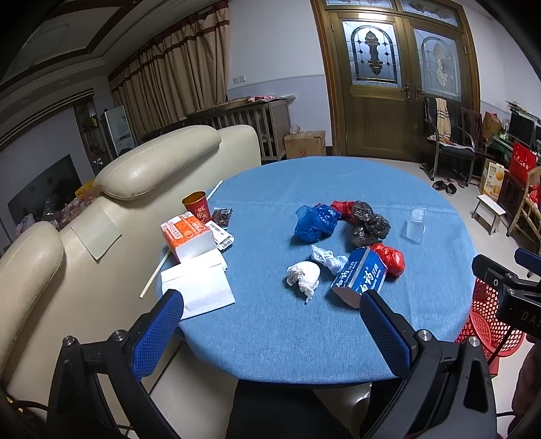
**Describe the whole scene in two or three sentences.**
A table with a blue covering stands in a living room beside a large cream sofa, with a wooden door and a long curtain behind. Crumpled bags, boxes, papers and cups are spread over the table. Black gripper arms with blue pads reach in from the bottom and right of the view.

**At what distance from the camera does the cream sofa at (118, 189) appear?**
The camera is 43.5 centimeters from the cream sofa at (118, 189).

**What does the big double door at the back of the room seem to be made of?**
Wood with decorated glass panels

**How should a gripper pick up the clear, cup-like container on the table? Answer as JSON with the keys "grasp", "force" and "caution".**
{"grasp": "close the jaws around its sides", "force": "gentle", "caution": "it is see-through, so its edges may be hard to detect, and it could crack or tip over"}

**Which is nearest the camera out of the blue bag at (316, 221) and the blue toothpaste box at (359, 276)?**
The blue toothpaste box is closest.

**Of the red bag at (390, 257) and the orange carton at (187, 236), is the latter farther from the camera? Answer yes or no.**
yes

